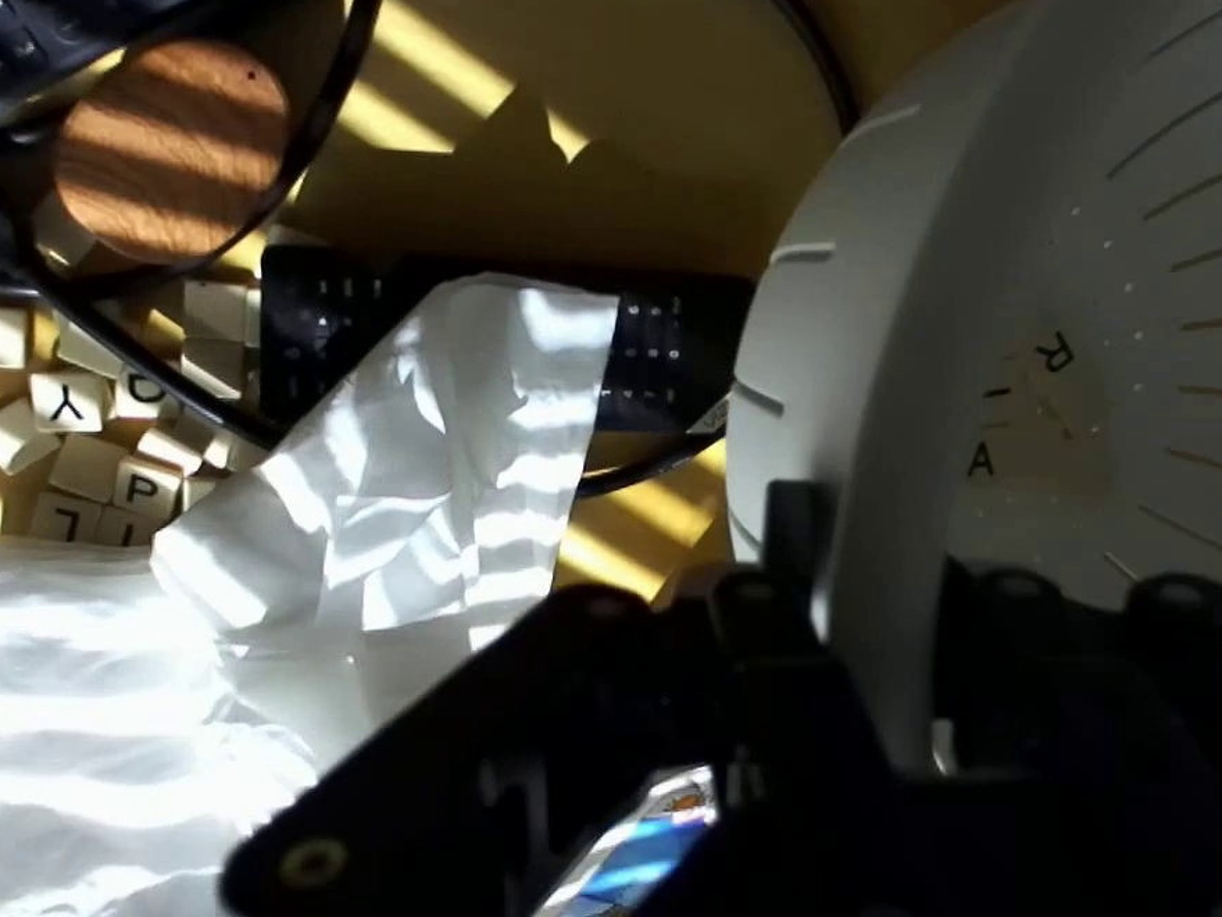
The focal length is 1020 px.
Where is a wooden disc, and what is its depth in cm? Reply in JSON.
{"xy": [171, 143], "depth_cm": 29.2}
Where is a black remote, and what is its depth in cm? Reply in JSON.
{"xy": [338, 303], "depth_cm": 31.3}
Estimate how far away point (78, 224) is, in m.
0.315
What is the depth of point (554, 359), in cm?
32.3
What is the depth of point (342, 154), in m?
0.331
